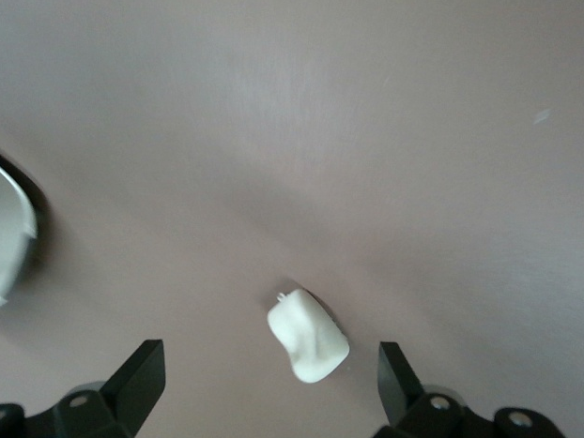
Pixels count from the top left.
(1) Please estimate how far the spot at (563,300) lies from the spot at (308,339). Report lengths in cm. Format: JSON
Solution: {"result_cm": 17.6}
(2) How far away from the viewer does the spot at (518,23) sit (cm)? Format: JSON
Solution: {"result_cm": 23.3}
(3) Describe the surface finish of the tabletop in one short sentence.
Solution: The tabletop is plain and smooth, with a soft sheen.
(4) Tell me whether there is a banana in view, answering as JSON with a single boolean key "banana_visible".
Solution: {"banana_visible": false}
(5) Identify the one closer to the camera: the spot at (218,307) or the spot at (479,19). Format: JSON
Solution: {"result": "spot at (479,19)"}
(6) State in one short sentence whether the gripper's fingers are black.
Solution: Yes, the gripper's fingers are black.
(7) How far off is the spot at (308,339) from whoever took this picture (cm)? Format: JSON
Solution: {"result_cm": 25.8}
